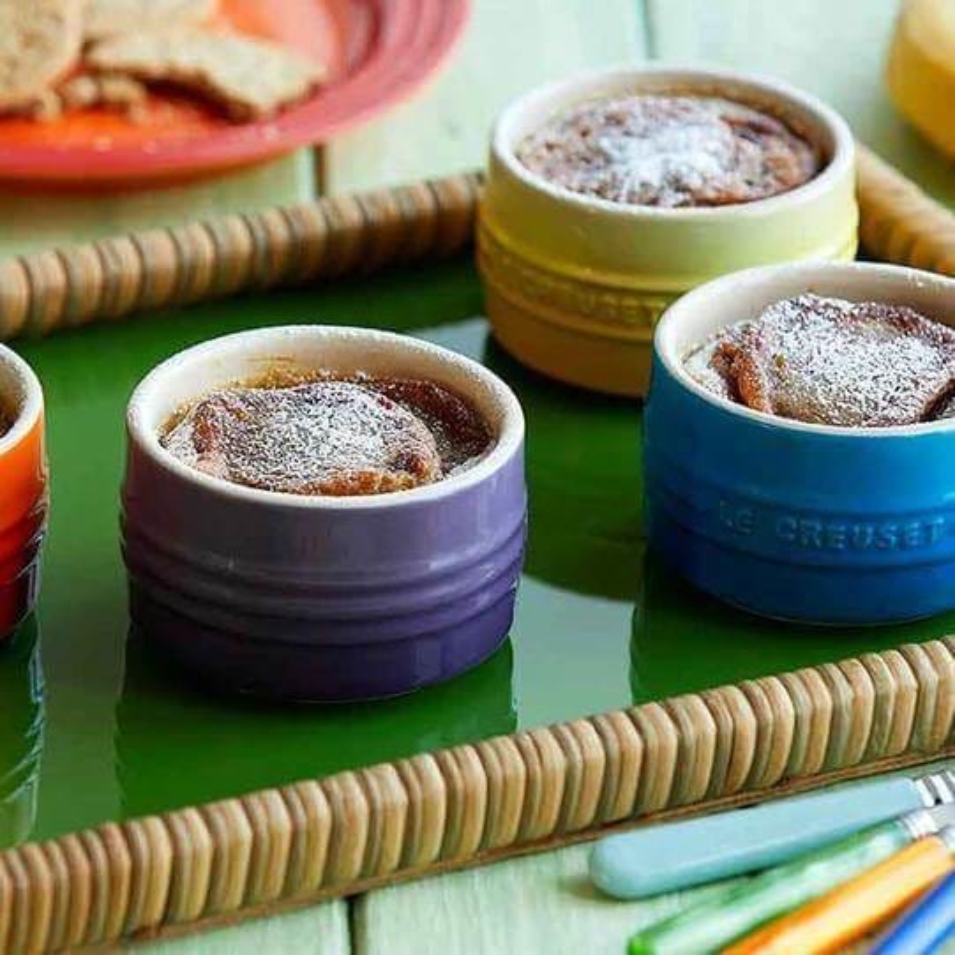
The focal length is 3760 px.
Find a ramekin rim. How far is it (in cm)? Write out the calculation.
Pixel: (327, 502)
Endpoints: (126, 417), (521, 435)
Apparent size = √((521 − 126)² + (435 − 417)²) = 395 px
Actual size ≈ 8.8 cm
Distance from the camera = focal length × actual size ÷ apparent size = 3760 × 8.8 ÷ 395 = 83.8 cm
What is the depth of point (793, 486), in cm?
86.3
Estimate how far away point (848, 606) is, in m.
0.878
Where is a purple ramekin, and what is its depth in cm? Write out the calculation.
Pixel: (323, 548)
Endpoints: (122, 516), (521, 558)
Apparent size = √((521 − 122)² + (558 − 516)²) = 401 px
Actual size ≈ 8.9 cm
Distance from the camera = focal length × actual size ÷ apparent size = 3760 × 8.9 ÷ 401 = 83.5 cm
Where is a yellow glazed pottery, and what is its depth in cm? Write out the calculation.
Pixel: (638, 253)
Endpoints: (486, 299), (849, 143)
Apparent size = √((849 − 486)² + (299 − 143)²) = 395 px
Actual size ≈ 10.2 cm
Distance from the camera = focal length × actual size ÷ apparent size = 3760 × 10.2 ÷ 395 = 97.1 cm
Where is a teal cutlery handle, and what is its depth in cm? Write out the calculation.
Pixel: (742, 839)
Endpoints: (590, 874), (918, 797)
Apparent size = √((918 − 590)² + (874 − 797)²) = 337 px
Actual size ≈ 7.3 cm
Distance from the camera = focal length × actual size ÷ apparent size = 3760 × 7.3 ÷ 337 = 81.4 cm
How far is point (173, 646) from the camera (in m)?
0.852
